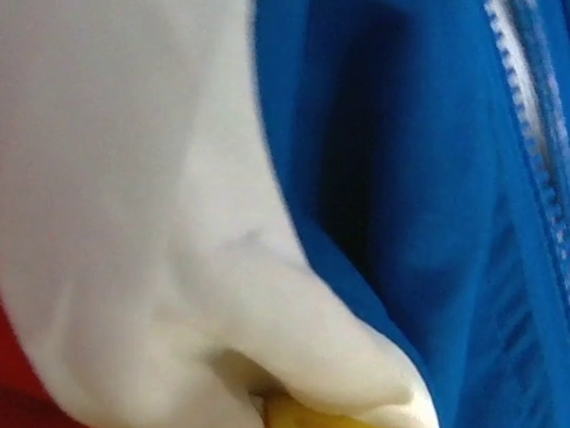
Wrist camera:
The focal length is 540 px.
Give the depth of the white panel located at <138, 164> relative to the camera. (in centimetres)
6.1

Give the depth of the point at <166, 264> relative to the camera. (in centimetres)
6.3

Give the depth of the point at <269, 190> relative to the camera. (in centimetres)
7.0

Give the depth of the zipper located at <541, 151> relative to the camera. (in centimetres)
13.1

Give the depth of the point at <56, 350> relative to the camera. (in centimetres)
6.3

